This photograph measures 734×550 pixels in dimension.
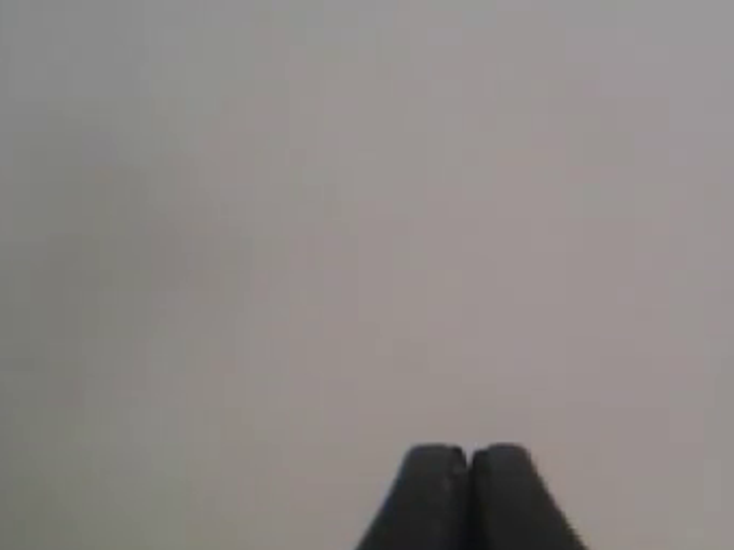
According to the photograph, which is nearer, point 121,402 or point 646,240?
point 646,240

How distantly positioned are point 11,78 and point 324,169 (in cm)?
17.9

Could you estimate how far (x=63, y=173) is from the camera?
633mm

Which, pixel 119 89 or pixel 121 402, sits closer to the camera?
pixel 119 89

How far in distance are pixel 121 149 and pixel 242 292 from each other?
0.363 ft

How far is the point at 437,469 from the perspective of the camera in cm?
11.0

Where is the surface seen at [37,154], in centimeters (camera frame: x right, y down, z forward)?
(-18.8, -7.0, 62.9)

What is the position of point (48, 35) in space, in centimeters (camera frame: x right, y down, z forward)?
(-17.4, -13.2, 60.0)

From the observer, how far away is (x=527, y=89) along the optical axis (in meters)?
0.608

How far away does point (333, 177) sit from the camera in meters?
0.631

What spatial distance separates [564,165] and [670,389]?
0.560 ft

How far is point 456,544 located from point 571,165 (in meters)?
0.549

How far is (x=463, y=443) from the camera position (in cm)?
70.0

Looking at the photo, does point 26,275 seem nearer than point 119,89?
No

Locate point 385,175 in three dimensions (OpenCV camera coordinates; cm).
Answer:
(1.1, -5.9, 63.0)

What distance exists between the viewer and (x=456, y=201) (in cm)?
63.6

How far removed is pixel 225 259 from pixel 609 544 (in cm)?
32.6

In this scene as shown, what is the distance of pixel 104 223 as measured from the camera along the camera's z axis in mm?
645

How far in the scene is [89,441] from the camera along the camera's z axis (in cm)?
70.2

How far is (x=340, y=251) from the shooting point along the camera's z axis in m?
0.649

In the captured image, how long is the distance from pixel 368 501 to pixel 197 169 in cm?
25.0
